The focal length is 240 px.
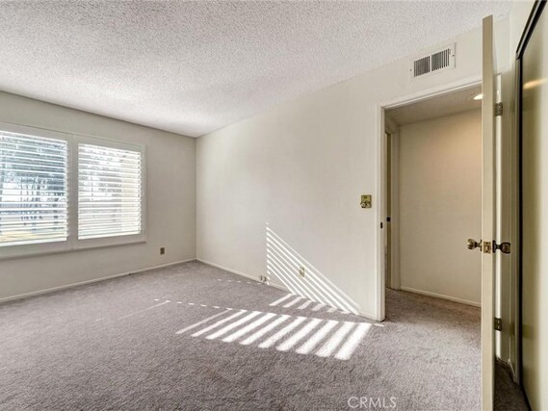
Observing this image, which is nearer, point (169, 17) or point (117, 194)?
point (169, 17)

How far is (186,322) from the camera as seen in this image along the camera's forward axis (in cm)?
235

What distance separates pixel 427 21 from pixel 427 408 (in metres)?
2.54

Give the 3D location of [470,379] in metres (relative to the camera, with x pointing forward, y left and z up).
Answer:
(1.65, -1.27, -1.13)

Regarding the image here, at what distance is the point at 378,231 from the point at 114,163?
12.8 ft

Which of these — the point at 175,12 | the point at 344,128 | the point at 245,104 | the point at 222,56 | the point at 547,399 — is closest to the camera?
the point at 547,399

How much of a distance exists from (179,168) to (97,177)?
1402 mm

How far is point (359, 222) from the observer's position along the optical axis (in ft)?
8.33

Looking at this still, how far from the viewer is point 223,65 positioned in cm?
235

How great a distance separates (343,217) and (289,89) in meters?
1.62

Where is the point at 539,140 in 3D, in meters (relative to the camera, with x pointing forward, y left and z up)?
(1.27, -1.30, 0.32)

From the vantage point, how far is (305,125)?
3018 mm

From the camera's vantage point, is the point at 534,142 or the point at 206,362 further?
the point at 206,362

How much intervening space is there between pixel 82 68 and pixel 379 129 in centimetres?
298

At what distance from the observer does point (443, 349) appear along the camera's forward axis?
6.44 ft

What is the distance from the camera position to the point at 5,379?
1528mm

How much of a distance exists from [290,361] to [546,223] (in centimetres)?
166

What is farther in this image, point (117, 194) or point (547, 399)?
point (117, 194)

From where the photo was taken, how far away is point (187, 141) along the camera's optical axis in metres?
4.77

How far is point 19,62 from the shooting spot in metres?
2.15

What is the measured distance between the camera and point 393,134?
136 inches

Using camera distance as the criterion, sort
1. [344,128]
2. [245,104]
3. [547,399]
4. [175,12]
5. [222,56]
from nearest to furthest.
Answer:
[547,399], [175,12], [222,56], [344,128], [245,104]

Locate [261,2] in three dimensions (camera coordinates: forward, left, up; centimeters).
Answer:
(162, 9, 135)
